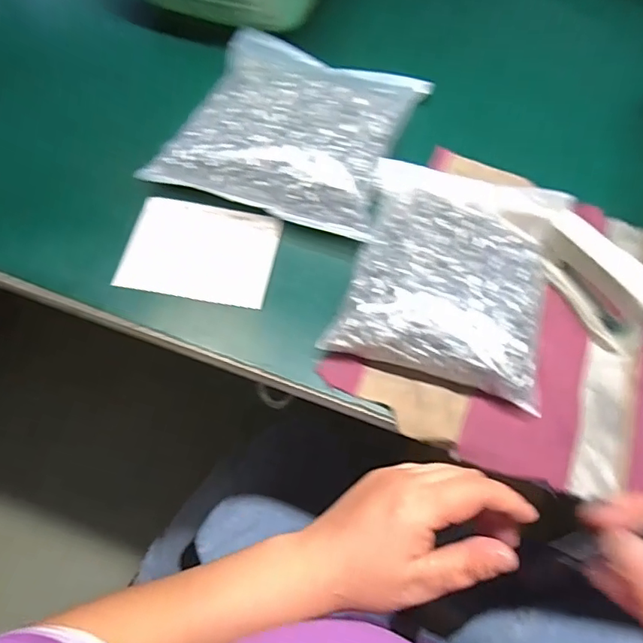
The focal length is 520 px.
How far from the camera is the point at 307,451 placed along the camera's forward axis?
0.794 meters

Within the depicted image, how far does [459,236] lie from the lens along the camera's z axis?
0.390m

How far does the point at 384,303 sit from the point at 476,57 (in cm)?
39.0

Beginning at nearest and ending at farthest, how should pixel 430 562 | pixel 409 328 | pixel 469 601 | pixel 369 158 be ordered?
pixel 430 562
pixel 409 328
pixel 369 158
pixel 469 601

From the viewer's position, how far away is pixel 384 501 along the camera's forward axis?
0.291 meters

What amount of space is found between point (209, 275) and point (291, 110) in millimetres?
150

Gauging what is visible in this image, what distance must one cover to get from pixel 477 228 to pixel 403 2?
338mm

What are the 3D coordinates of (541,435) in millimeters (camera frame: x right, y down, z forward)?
(150, 77, 357)

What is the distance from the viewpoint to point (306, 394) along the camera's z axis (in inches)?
14.63

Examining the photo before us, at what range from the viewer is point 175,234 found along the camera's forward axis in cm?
41.7

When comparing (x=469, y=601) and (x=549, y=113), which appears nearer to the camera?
(x=549, y=113)

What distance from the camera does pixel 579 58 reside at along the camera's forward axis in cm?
56.5

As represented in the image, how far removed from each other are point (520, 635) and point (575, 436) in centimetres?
26.0

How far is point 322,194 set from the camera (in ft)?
1.332

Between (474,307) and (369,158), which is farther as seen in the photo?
(369,158)

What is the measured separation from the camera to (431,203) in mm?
418

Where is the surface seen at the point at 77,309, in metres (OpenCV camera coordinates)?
(-0.176, -0.008, 0.378)

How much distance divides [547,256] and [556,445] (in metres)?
0.147

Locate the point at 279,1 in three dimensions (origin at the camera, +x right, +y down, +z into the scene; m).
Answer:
(-0.041, -0.308, 0.505)

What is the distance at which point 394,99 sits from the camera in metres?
0.470

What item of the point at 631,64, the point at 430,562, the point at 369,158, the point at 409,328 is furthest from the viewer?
the point at 631,64
